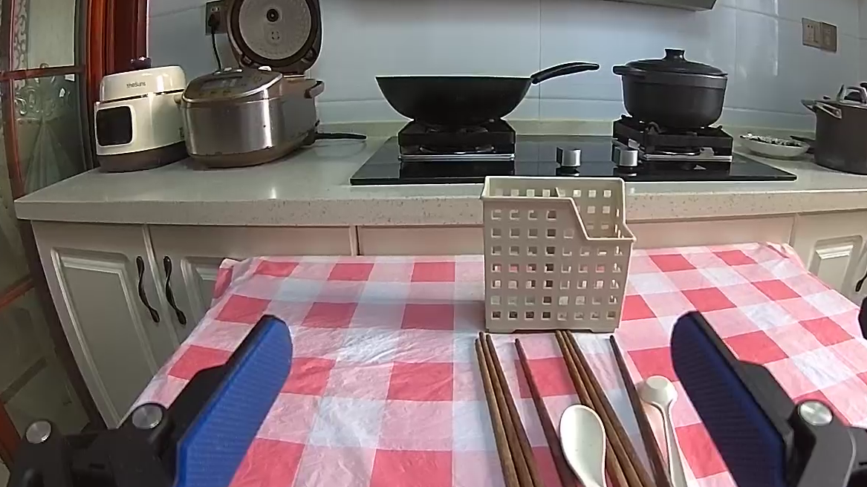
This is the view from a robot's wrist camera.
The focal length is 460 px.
Query: Which is at a greater distance from the camera, the black pot seen at (676, 91) or the basket seen at (556, 239)?
Result: black pot
Query: Could a parallel gripper set to 0.057 m close around the basket seen at (556, 239)?
Result: No.
Query: Could you tell me how far apart the black pot seen at (676, 91) and the basket seen at (556, 239) really are, in meters? Just the number.
Result: 0.558
